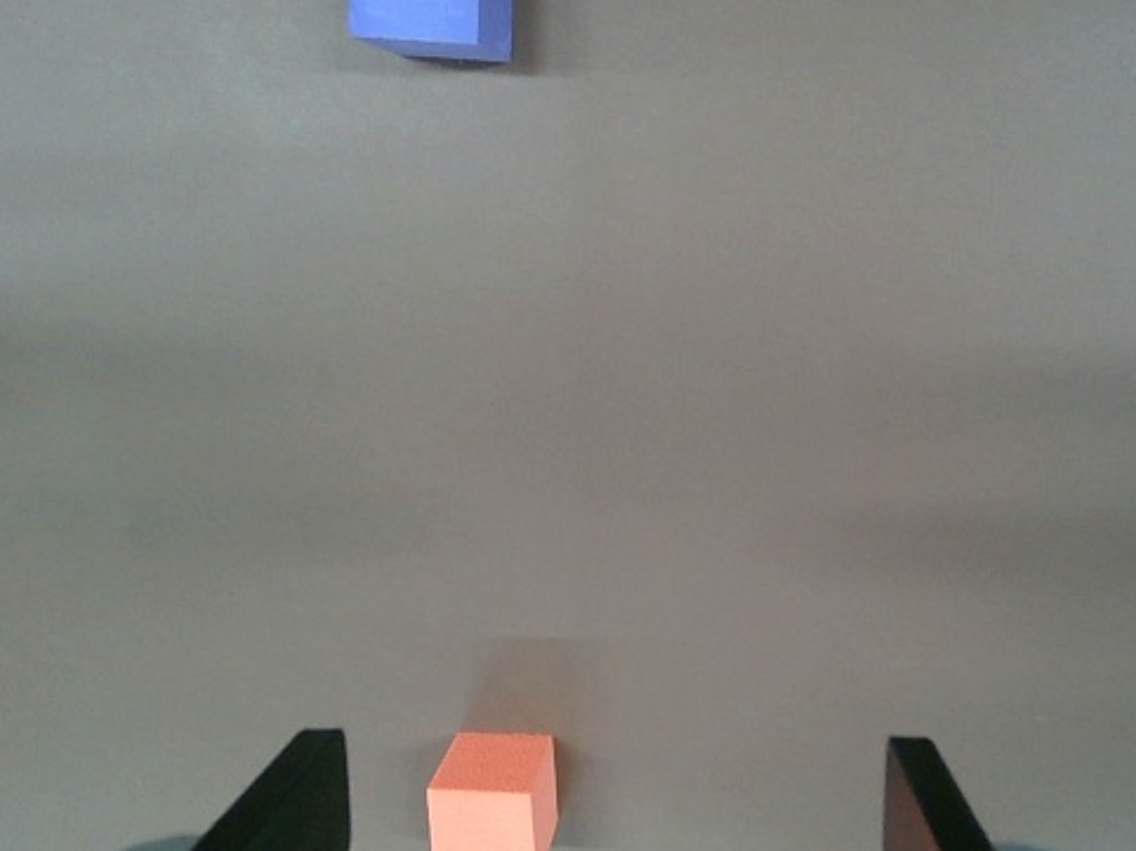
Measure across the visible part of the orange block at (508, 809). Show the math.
True size ≈ 7.7 cm
Opposite edges: (427, 809), (557, 809)
Size in the image = 557 - 427 = 130 px
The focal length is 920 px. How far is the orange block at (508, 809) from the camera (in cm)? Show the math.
Depth = focal length · true size / size in the image = 920 · 7.7 / 130 = 54.5 cm
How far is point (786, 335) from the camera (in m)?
0.491
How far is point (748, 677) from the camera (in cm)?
54.3
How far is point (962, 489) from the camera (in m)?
0.506
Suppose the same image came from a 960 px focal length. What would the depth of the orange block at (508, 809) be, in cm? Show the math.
Depth = focal length · true size / size in the image = 960 · 7.7 / 130 = 56.9 cm
